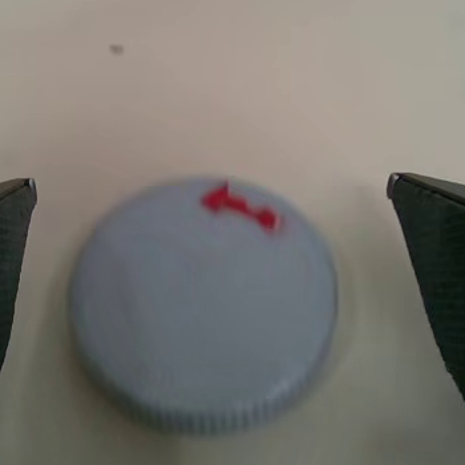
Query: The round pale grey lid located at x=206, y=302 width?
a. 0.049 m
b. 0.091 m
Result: a. 0.049 m
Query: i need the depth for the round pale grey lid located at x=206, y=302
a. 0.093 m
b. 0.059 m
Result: a. 0.093 m
